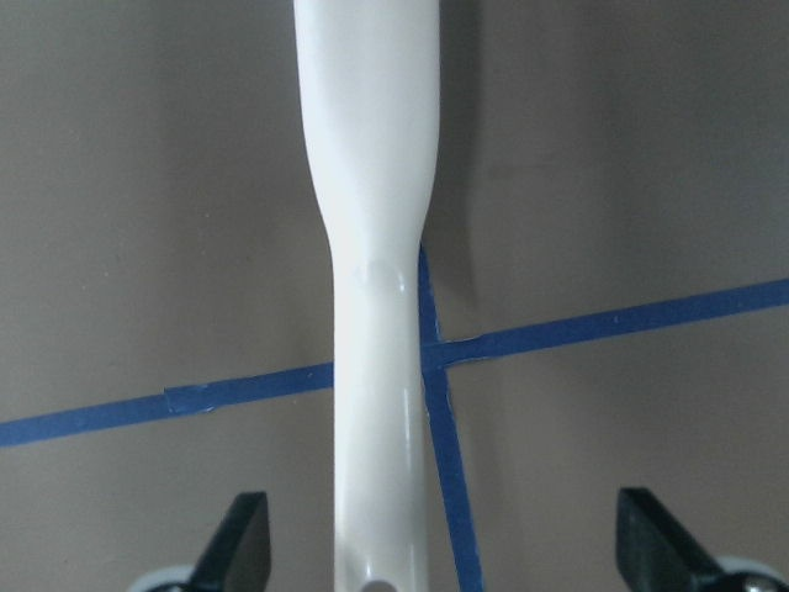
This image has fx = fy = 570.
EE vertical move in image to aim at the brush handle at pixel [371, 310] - Up.
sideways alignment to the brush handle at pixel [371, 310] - Left 19 mm.
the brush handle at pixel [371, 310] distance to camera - 157 mm.
